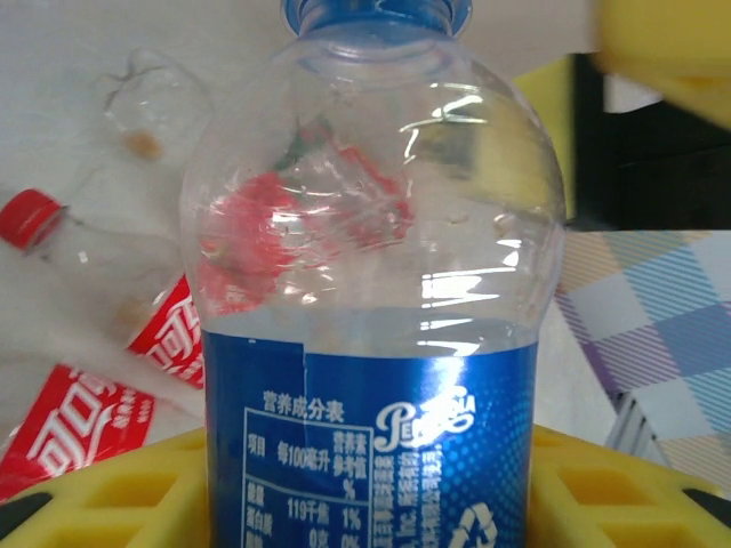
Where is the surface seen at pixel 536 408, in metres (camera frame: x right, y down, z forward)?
(0.201, 0.150, 0.506)

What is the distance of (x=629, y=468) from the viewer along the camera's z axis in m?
0.068

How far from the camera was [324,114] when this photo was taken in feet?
0.221

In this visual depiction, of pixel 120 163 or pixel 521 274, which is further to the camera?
pixel 120 163

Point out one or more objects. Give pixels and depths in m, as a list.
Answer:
- blue-capped bottle [370, 285]: 0.057 m

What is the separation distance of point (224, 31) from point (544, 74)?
36.8 centimetres

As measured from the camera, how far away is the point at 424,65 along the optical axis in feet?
0.226

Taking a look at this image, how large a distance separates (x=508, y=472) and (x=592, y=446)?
0.028 meters

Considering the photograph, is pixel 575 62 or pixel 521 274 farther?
pixel 575 62

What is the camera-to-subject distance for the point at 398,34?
7.0 cm

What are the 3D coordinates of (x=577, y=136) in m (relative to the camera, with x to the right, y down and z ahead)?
(0.076, -0.049, 0.155)

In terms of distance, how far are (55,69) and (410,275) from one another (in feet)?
1.145

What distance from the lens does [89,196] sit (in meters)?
0.279

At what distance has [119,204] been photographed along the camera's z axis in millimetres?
290

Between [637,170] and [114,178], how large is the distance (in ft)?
0.969

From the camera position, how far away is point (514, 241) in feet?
0.203

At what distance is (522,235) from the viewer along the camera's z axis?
2.45 inches

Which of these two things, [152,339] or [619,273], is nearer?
[152,339]
